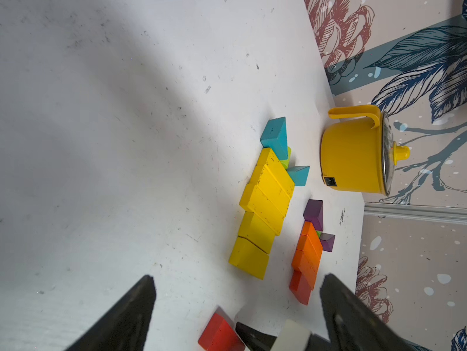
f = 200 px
> What's the lateral misalignment of the small green block at pixel x=284, y=161 relative to the jaws? Measure in inches. Roughly is fine.
3 to the right
> What's the approach-axis offset to the small green block at pixel x=284, y=161 from the fingertips? Measure in inches. Roughly is fine. Digits only.
9
